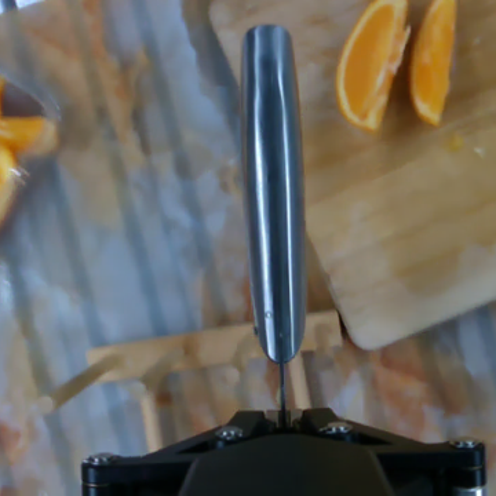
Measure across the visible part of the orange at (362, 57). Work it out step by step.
Physical span ≈ 3.3 cm
Opposite edges: (343, 51), (397, 69)
Span in the image = √((397 - 343)² + (69 - 51)²) = 57 px
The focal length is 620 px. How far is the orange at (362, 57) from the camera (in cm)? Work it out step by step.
Depth = focal length · physical span / span in the image = 620 · 3.3 / 57 = 35.9 cm
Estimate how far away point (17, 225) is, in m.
0.400
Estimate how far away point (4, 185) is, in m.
0.373
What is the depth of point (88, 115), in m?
0.398
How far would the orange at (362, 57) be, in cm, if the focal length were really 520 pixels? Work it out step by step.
Depth = focal length · physical span / span in the image = 520 · 3.3 / 57 = 30.1 cm
